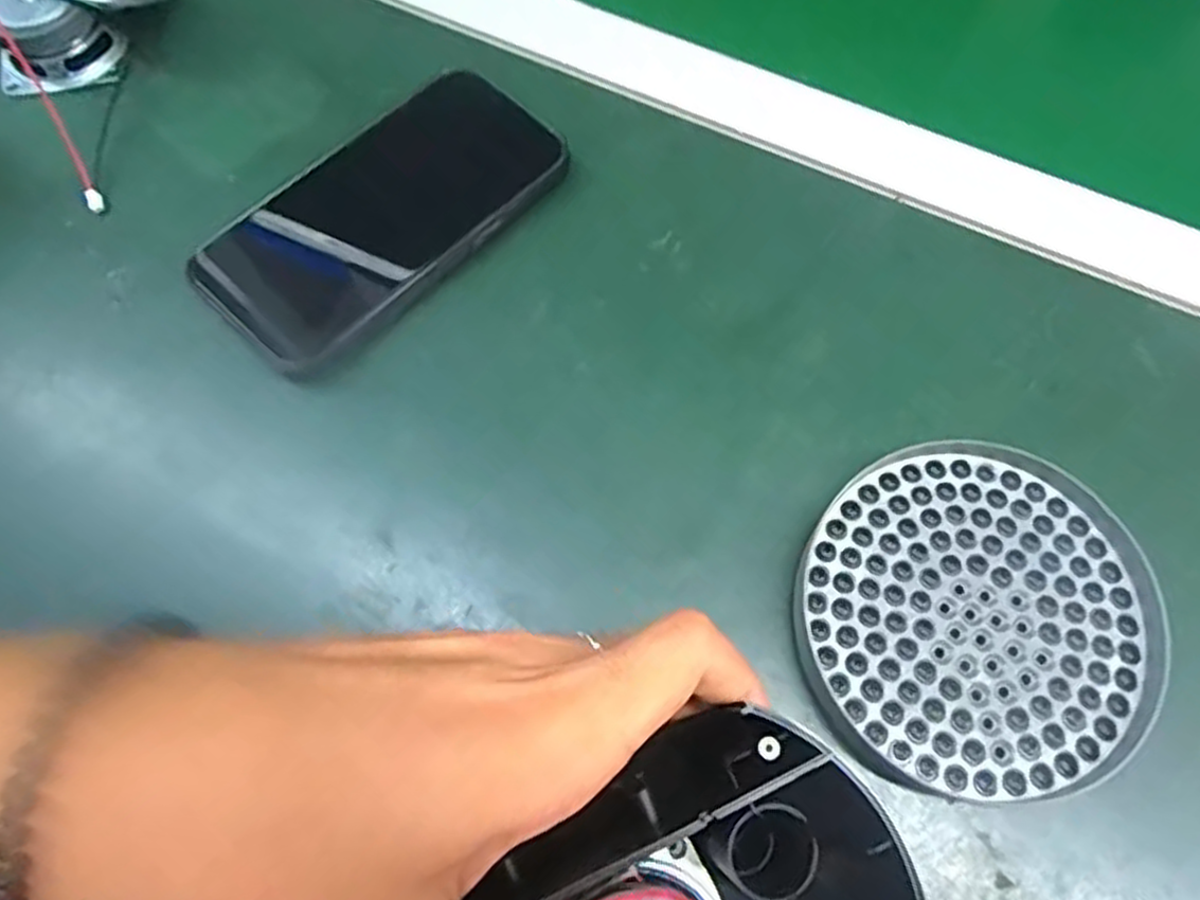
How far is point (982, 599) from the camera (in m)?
0.253
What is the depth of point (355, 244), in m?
0.309
